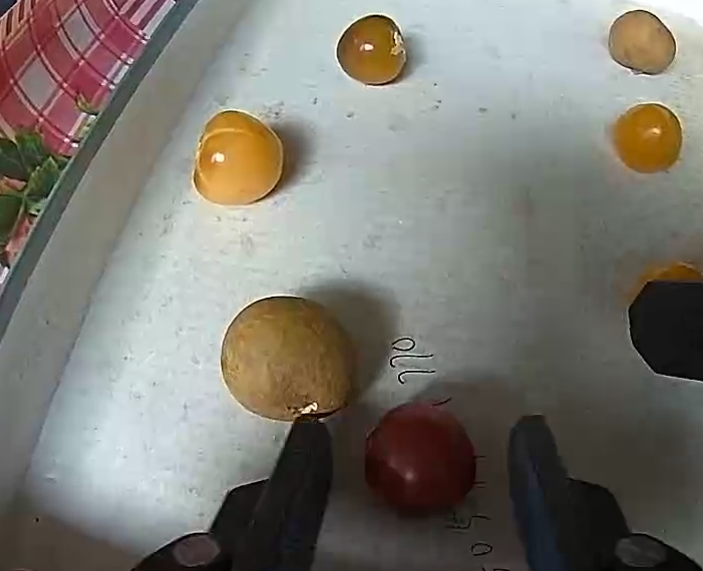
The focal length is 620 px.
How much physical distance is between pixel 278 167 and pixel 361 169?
0.026 metres

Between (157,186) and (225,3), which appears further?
(225,3)

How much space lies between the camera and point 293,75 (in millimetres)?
200

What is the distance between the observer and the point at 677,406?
136 mm

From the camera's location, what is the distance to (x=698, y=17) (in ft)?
0.764

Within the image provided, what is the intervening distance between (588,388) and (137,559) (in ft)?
0.363

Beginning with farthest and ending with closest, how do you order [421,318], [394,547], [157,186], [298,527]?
[157,186] → [421,318] → [394,547] → [298,527]

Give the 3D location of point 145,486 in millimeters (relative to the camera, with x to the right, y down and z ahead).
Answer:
(-47, 44, 128)

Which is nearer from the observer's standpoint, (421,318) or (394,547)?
(394,547)

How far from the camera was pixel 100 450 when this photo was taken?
132mm

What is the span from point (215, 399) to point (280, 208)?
57 mm

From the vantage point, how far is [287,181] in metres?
0.174

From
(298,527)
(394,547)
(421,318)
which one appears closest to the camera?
(298,527)

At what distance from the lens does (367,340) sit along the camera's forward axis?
0.147m

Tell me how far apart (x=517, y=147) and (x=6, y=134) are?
6.06 inches

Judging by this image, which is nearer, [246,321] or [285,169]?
[246,321]

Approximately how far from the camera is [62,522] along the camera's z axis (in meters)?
0.123

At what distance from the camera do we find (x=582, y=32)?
219 mm

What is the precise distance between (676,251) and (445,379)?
81mm

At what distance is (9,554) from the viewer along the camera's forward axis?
11.7 cm

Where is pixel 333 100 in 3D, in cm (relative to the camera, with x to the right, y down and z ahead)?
(-0.6, -5.9, 19.3)

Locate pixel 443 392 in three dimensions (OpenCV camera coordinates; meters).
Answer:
(0.021, 0.025, 0.139)

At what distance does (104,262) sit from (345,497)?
0.289 feet
